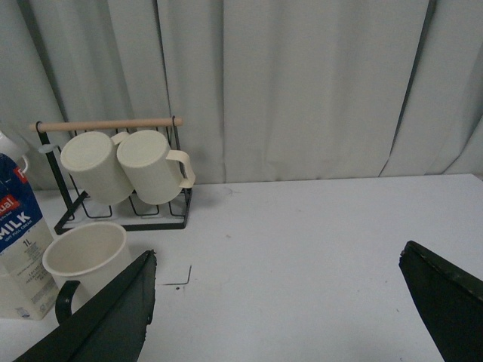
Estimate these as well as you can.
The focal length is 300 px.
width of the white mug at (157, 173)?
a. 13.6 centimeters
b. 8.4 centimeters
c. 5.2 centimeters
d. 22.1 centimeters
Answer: b.
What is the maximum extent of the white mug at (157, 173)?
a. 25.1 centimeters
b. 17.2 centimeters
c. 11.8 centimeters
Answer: c.
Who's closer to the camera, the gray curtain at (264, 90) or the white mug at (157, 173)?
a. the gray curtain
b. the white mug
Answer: b.
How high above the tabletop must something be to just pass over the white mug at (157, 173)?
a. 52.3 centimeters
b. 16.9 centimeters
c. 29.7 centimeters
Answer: b.
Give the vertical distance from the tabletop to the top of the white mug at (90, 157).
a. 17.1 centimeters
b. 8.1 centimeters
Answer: a.
